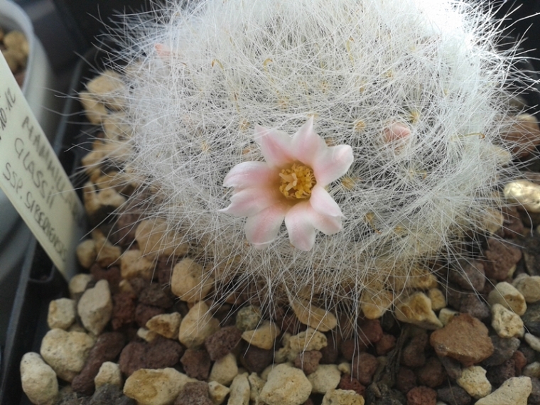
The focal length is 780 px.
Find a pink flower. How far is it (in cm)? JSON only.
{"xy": [288, 187], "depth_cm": 10.5}
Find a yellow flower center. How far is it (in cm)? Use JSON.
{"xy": [297, 181], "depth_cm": 10.5}
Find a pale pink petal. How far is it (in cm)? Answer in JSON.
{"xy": [251, 201], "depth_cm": 10.2}
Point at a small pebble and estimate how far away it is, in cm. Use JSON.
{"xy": [96, 307], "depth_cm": 12.9}
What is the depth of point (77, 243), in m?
0.144
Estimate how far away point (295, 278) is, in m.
0.120
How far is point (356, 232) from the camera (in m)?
0.113
